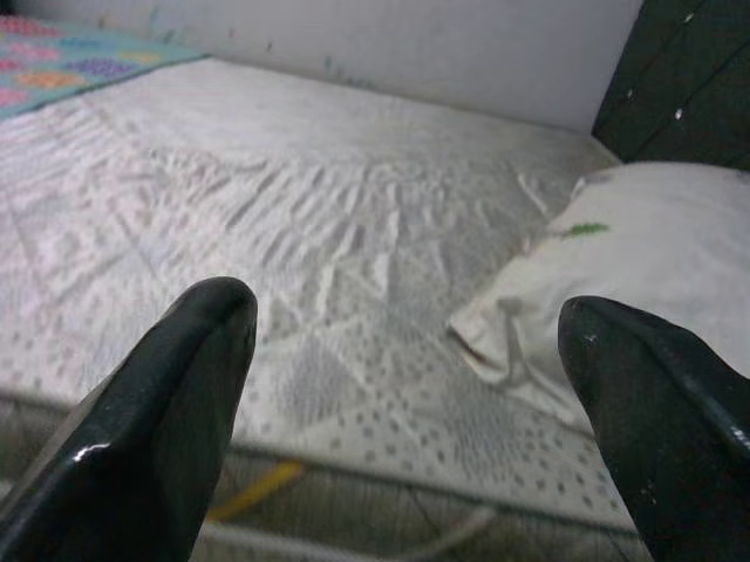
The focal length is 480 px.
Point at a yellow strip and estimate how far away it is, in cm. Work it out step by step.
Location: (252, 493)
Endpoints: (209, 522), (301, 461)
Apparent span = sqrt((301 - 209)^2 + (522 - 461)^2) = 110 px
Actual span: about 8.1 cm
Distance from the camera = focal length * actual span / apparent span = 480 * 8.1 / 110 = 35.3 cm
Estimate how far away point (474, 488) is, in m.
0.347
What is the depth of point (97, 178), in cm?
64.8
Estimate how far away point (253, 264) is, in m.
0.537
